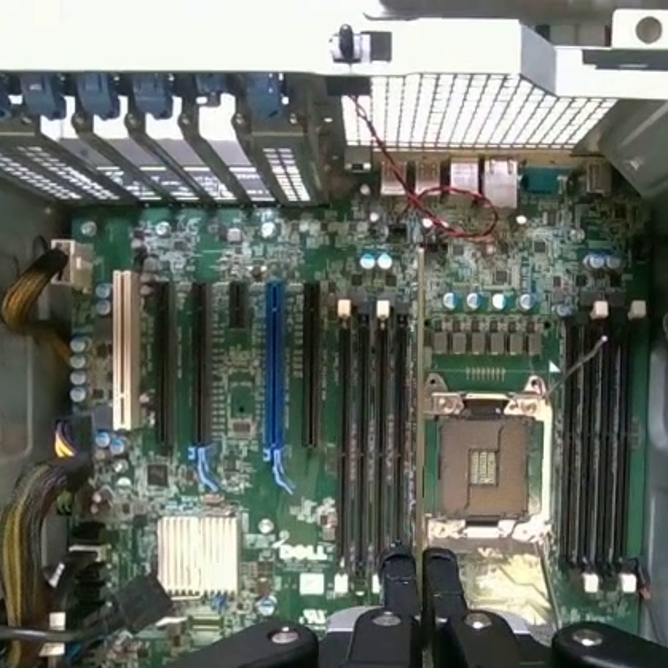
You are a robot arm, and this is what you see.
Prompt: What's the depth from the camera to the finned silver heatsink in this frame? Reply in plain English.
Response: The camera is 346 mm from the finned silver heatsink.

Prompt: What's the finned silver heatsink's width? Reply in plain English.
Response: It's about 43 mm across.

